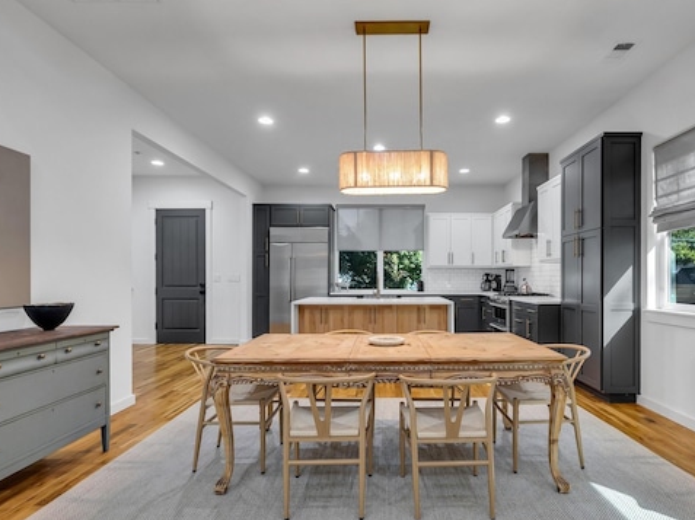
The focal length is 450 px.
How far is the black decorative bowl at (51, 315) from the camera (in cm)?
278.7
